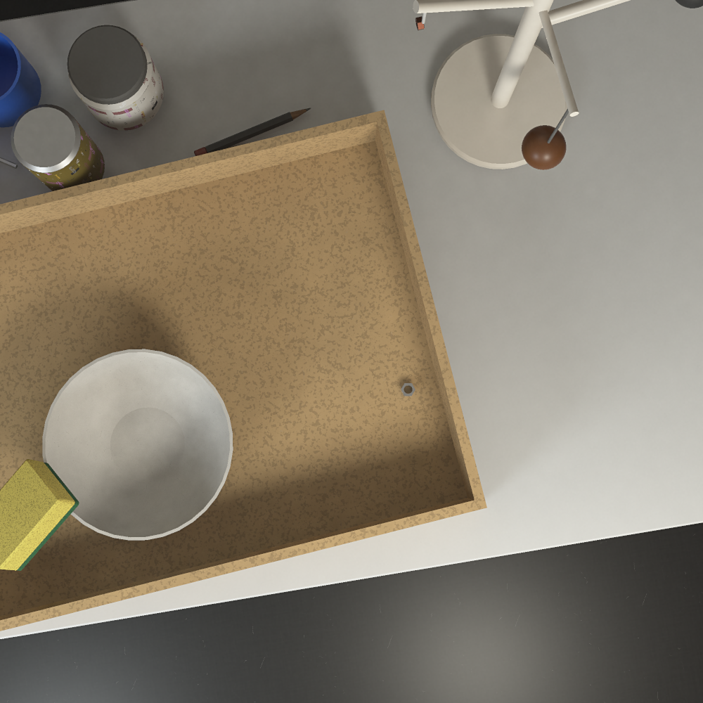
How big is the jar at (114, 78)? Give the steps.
Actual span ≈ 11.6 cm
Edge pixels: (90, 28), (139, 127)
Span in pixels = √((139 - 90)² + (127 - 28)²) = 110 px
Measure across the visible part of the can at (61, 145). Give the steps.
Actual span ≈ 6.3 cm
Edge pixels: (31, 171), (83, 128)
Span in pixels = √((83 - 31)² + (171 - 128)²) = 67 px
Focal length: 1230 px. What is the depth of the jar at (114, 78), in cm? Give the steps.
Distance from the camera = focal length × actual span / span in pixels = 1230 × 11.6 / 110 = 129.7 cm
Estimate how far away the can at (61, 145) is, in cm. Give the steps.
Distance from the camera = focal length × actual span / span in pixels = 1230 × 6.3 / 67 = 115.7 cm
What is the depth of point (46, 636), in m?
1.827
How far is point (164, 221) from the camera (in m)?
1.268
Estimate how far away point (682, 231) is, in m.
1.270
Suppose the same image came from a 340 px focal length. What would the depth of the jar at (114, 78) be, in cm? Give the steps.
Distance from the camera = focal length × actual span / span in pixels = 340 × 11.6 / 110 = 35.9 cm
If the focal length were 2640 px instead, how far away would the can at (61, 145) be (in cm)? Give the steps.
Distance from the camera = focal length × actual span / span in pixels = 2640 × 6.3 / 67 = 248.2 cm
